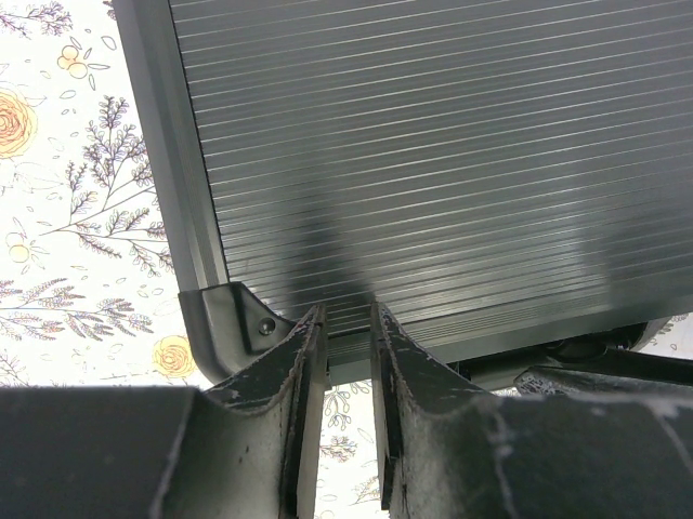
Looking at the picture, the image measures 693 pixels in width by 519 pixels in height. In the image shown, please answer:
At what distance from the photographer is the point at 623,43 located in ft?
0.493

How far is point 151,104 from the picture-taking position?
5.57 inches

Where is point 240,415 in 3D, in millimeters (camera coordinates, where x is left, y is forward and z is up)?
(11, 42, -15)

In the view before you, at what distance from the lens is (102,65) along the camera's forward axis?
9.03 inches

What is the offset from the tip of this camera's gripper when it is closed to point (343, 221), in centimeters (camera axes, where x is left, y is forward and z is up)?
(0.1, 0.0, 3.4)

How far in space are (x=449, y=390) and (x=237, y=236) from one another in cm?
9.7

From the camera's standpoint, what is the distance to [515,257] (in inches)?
6.12

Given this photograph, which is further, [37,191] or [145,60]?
[37,191]

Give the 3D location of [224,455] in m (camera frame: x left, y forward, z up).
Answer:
(0.012, 0.039, -0.018)

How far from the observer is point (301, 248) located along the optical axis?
0.149 m

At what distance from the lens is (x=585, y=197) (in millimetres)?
155

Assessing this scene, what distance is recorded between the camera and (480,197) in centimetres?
15.2

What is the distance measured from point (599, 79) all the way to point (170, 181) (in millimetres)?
156

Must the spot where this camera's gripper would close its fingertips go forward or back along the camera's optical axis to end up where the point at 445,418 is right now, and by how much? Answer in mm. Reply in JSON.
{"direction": "back", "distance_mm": 108}

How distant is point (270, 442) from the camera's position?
47 millimetres

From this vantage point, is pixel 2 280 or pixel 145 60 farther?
pixel 2 280

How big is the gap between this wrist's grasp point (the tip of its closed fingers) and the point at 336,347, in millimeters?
13

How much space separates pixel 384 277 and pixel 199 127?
82 millimetres

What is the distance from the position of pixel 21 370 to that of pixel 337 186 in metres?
0.228

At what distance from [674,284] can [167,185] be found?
19.2cm

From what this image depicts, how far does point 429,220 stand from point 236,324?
0.253 feet

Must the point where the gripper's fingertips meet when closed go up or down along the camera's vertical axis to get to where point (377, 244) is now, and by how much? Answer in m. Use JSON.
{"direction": "up", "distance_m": 0.025}

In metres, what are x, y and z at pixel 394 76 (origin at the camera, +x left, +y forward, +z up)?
(-0.014, 0.146, 0.064)

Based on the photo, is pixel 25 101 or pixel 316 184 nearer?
pixel 316 184

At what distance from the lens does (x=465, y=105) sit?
5.84 inches
